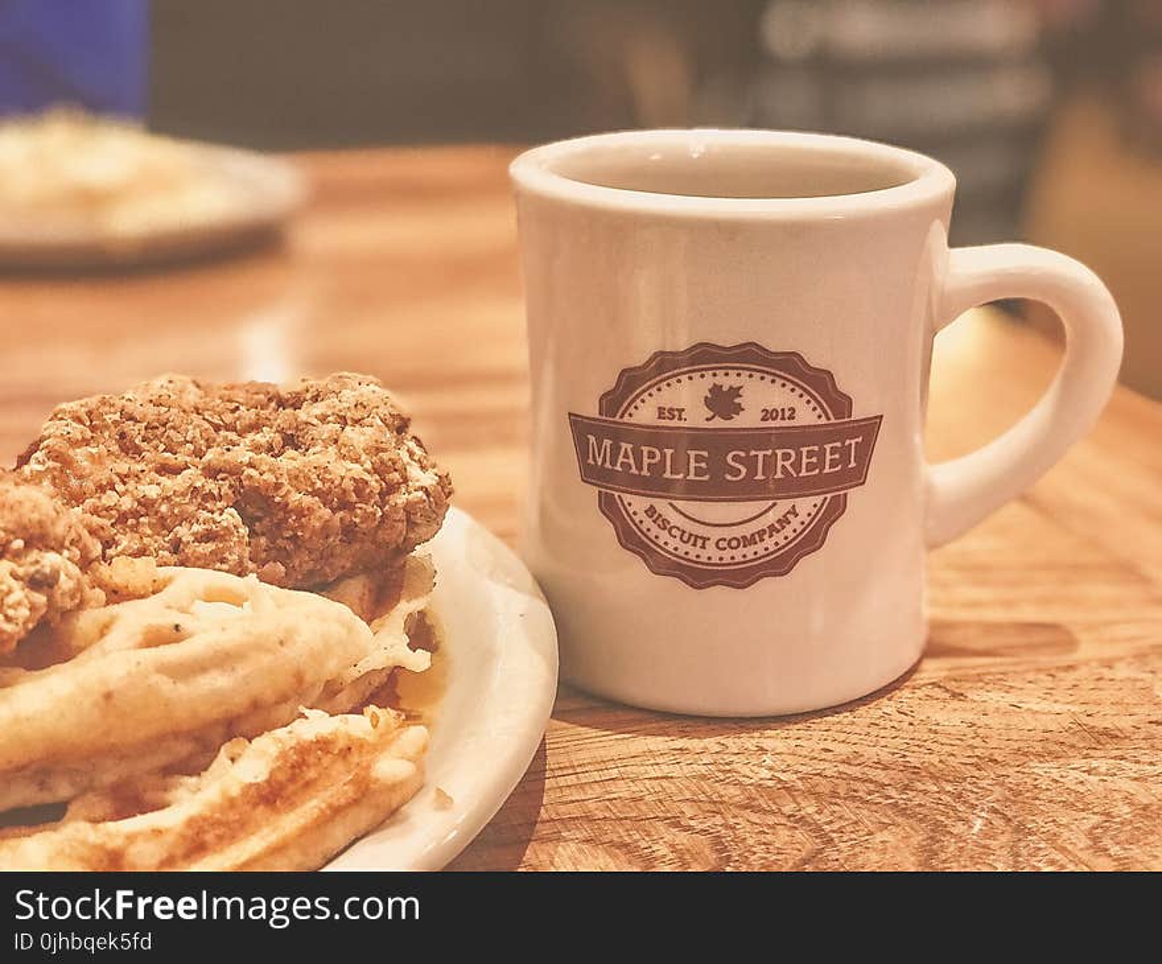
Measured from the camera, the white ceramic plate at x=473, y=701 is 35.4 centimeters away.
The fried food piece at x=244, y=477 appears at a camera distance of 35.3 centimeters.
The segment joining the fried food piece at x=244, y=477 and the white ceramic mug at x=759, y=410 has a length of 9.2 centimeters.
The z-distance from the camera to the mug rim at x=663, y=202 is 35.9 centimeters.
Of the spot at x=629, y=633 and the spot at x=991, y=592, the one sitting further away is the spot at x=991, y=592.
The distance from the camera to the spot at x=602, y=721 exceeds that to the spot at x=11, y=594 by 7.0 centimeters.
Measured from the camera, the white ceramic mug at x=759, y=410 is 36.4 centimeters away.
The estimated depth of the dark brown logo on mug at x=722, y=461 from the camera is 36.5 centimeters.
